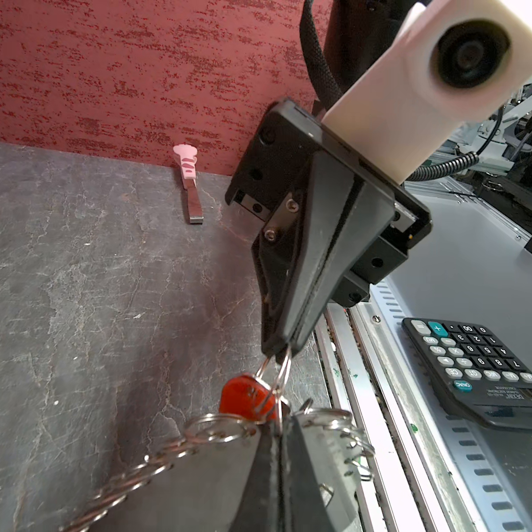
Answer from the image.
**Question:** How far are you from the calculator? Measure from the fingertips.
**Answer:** about 27.8 cm

